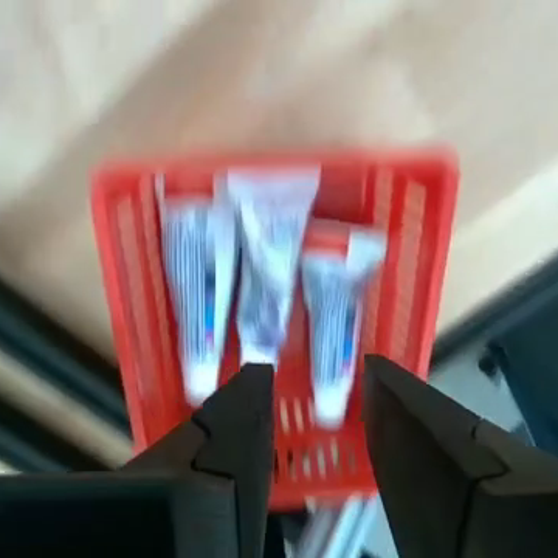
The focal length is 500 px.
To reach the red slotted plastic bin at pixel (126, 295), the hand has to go left.
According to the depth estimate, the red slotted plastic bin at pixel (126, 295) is 0.18 meters from the camera.
